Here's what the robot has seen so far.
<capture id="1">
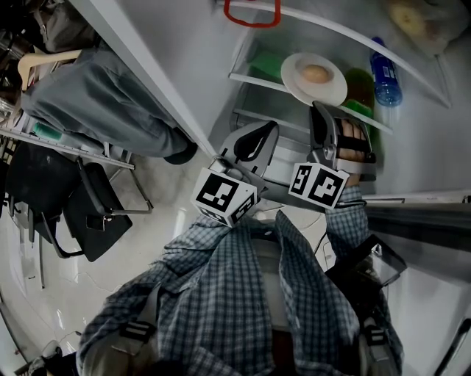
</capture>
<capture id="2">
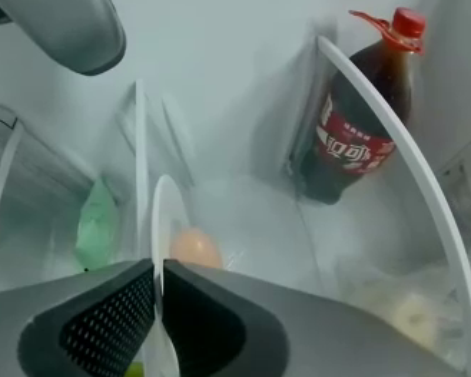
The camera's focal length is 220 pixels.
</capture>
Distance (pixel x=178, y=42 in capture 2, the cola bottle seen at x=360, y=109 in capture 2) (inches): 7.3
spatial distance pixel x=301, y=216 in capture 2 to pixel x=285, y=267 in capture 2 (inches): 3.8
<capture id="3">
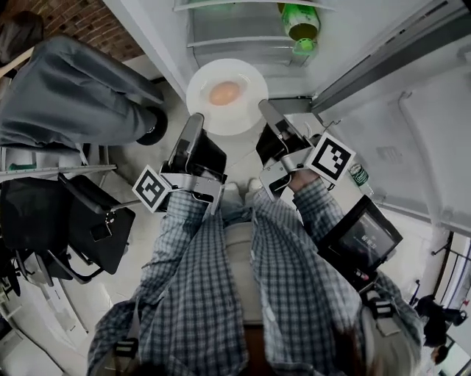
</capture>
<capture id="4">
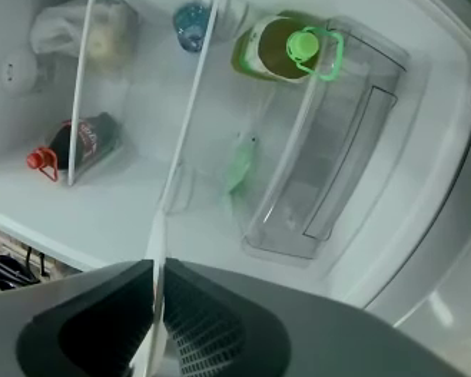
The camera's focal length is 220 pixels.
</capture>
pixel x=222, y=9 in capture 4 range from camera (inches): 12.6
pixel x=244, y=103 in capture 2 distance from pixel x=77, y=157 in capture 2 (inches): 9.7
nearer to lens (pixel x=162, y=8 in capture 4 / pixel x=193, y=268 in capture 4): pixel x=193, y=268 in capture 4
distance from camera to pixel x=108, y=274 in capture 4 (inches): 3.2
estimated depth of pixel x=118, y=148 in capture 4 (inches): 22.5
